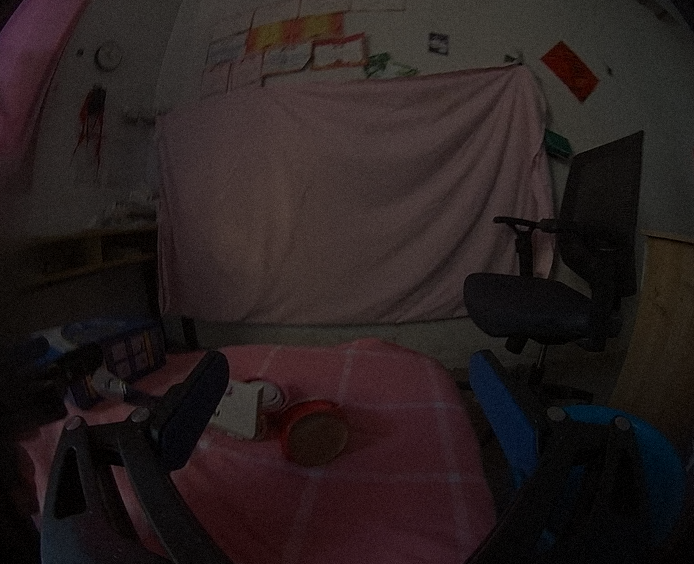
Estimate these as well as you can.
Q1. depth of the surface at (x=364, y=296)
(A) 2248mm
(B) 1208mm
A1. (B) 1208mm

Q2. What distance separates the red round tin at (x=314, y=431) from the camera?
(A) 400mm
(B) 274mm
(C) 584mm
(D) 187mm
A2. (D) 187mm

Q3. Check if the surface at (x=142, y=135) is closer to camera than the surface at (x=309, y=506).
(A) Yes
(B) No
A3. (B) No

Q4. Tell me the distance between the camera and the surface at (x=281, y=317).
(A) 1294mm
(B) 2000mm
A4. (A) 1294mm

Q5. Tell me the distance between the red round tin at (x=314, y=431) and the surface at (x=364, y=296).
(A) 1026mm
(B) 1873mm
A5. (A) 1026mm

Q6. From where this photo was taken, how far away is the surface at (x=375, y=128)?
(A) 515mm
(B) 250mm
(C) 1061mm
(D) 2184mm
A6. (C) 1061mm

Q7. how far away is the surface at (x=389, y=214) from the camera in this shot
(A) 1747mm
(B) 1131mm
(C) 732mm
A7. (B) 1131mm

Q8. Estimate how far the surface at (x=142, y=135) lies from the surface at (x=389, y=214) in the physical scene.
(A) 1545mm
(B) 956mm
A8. (A) 1545mm

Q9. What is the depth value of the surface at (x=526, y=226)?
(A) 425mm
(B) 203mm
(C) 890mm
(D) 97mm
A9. (C) 890mm

